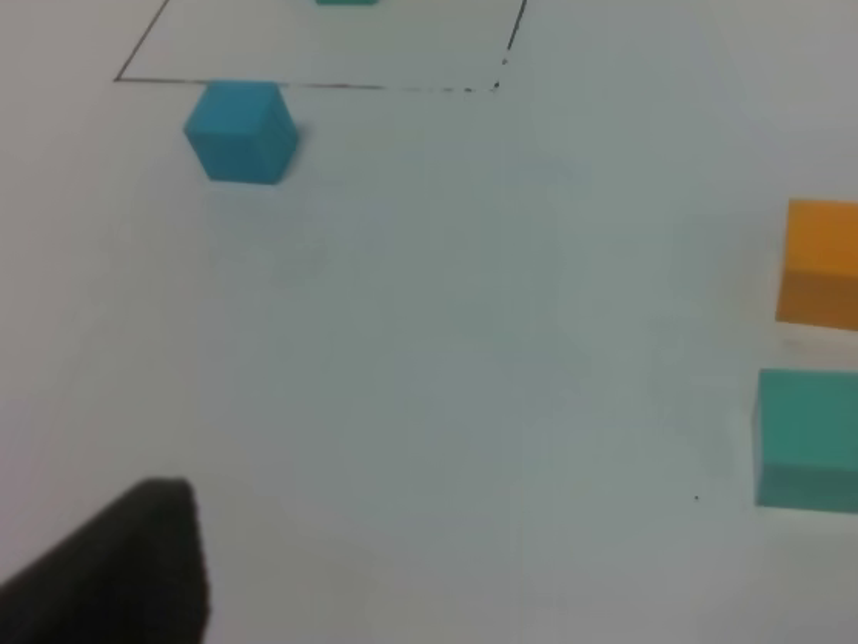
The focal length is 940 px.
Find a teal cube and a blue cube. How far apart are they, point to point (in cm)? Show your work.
Teal cube: pixel (815, 439), depth ≈ 34.5 cm
Blue cube: pixel (241, 130), depth ≈ 48.1 cm
Difference across the image ≈ 28.1 cm
Depth difference = 48.1 - 34.5 = 13.6 cm
Straight-line distance = sqrt(difference across the image^2 + depth difference^2) = sqrt(28.1^2 + 13.6^2) = 31.2 cm
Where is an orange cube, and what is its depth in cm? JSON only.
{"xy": [834, 261], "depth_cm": 39.0}
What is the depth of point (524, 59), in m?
0.551
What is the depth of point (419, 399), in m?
0.412
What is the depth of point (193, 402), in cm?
42.6
